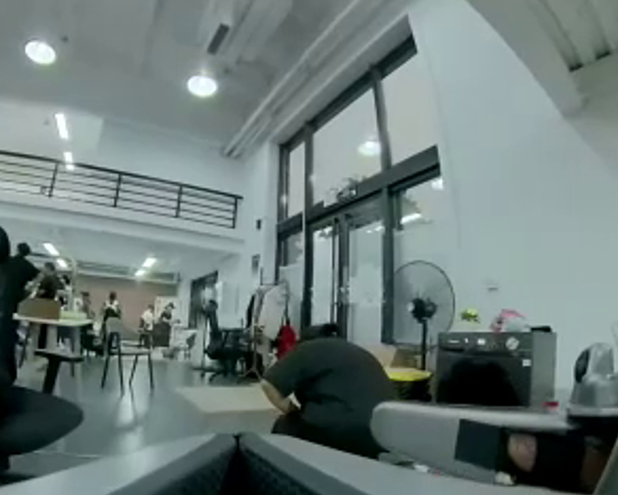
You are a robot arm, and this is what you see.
Depth reading at the surface at [178, 191] in m?
6.32 metres

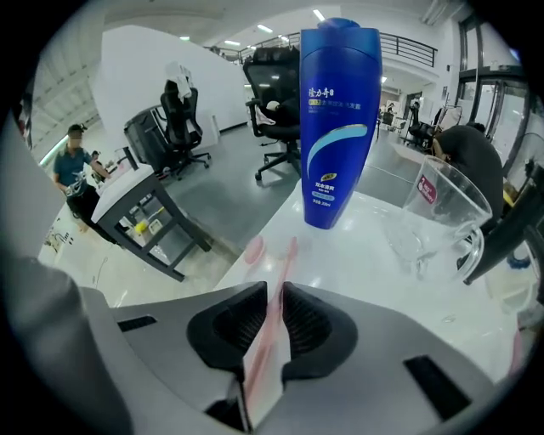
Depth reading at the surface at [345, 149] in m?
0.08 metres

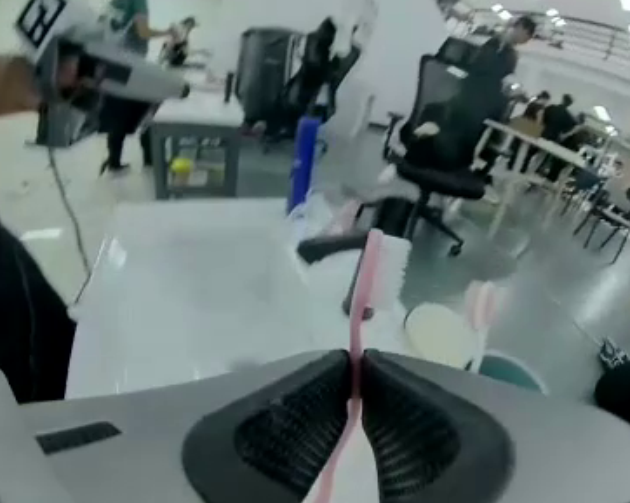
Depth reading at the surface at [277, 37] in m?
2.04 metres

